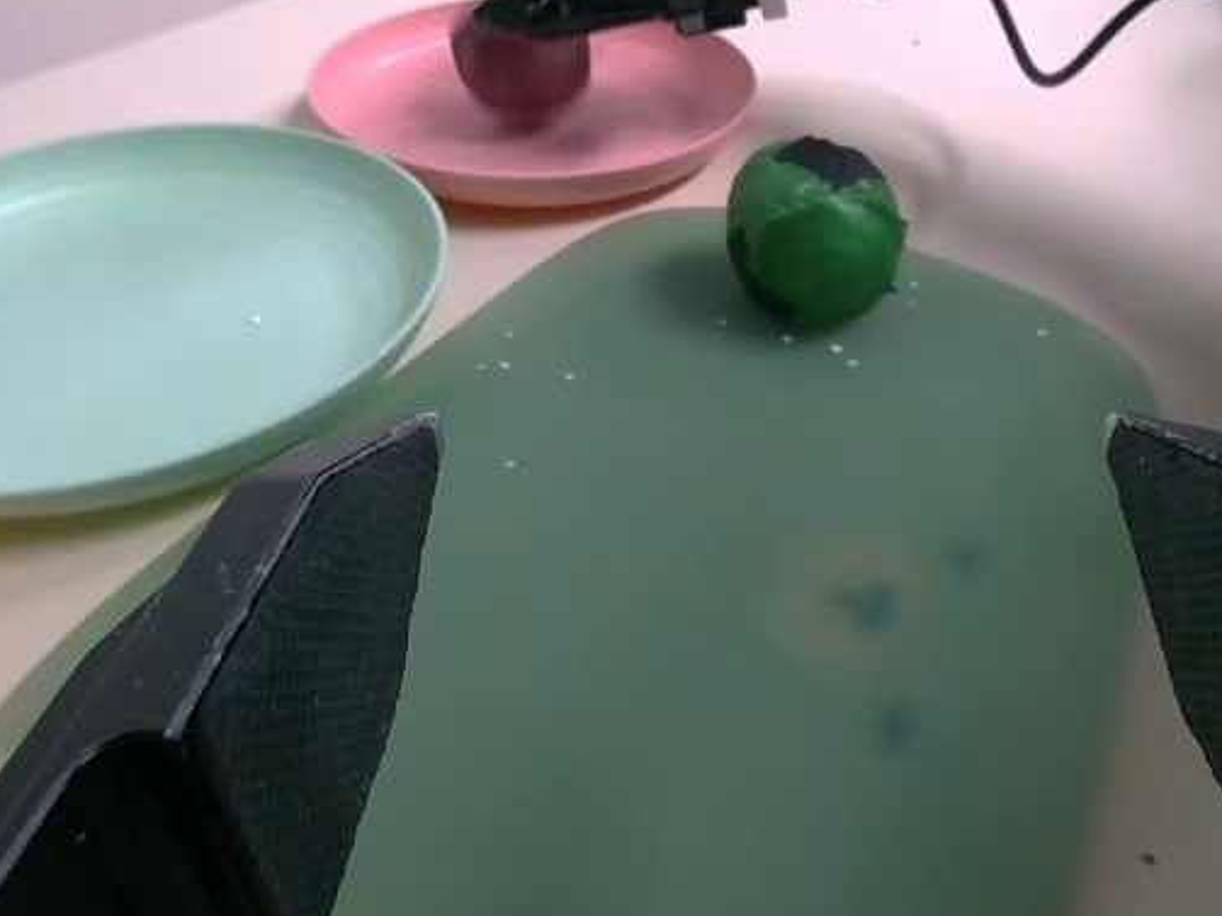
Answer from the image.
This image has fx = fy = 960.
> Turn this photo 90° to the right: does the red ball at (528, 78) end up below or above the green ball at (815, 227)?
above
> If the image were flipped left-to-right, on which side of the red ball at (528, 78) would the green ball at (815, 227) be, left or right?
left
